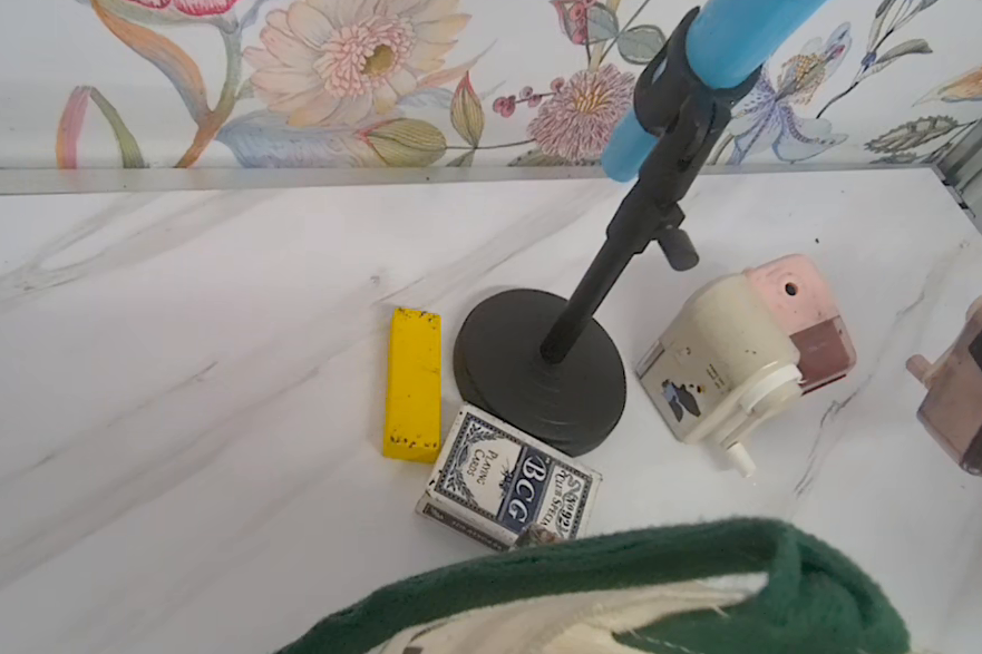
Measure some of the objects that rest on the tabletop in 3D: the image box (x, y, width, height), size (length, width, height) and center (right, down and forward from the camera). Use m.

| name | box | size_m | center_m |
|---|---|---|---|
| black microphone stand | [453, 8, 305, 448] | [0.103, 0.088, 0.183] | [0.057, -0.020, 0.404] |

